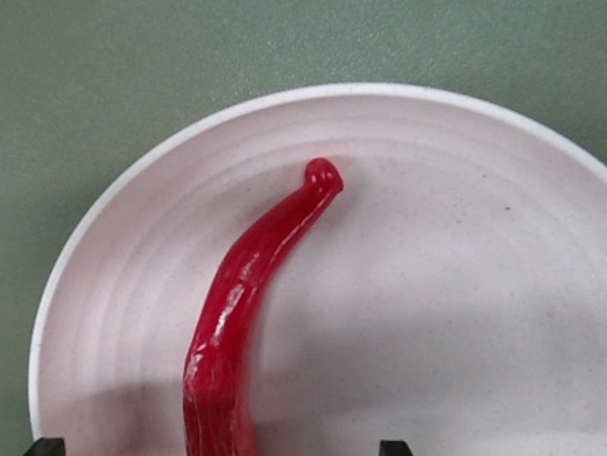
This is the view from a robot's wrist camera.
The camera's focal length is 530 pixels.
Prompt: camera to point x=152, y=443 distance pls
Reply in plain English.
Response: Maybe 17.5 centimetres.

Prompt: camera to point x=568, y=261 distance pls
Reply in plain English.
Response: Maybe 15.7 centimetres.

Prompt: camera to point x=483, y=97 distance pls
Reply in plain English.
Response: Maybe 15.9 centimetres.

